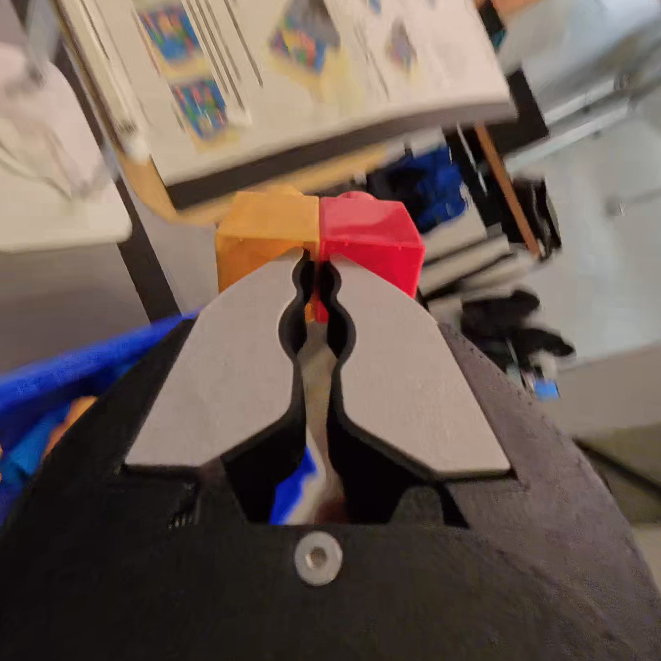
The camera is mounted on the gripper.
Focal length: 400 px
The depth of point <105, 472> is 6.6cm.
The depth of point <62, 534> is 5.9cm.
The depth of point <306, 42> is 31.7cm.
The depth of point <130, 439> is 7.0cm.
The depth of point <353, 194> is 14.7cm.
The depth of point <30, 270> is 34.6cm.
